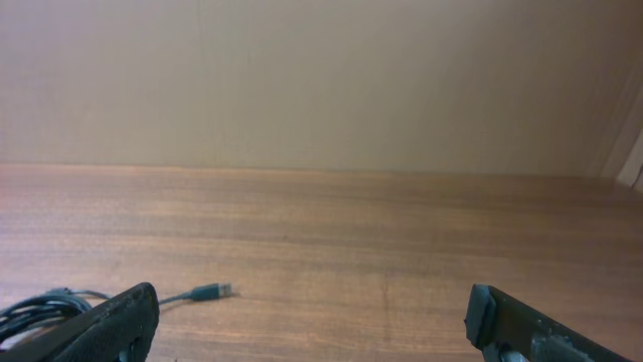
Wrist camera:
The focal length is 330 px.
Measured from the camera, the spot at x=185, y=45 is 54.9 cm away.
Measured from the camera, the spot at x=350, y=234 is 44.3 cm away.
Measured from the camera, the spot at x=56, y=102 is 60.4 cm away.
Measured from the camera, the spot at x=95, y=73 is 57.7 cm away.
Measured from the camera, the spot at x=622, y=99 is 55.4 cm away.
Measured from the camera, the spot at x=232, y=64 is 56.0 cm away.
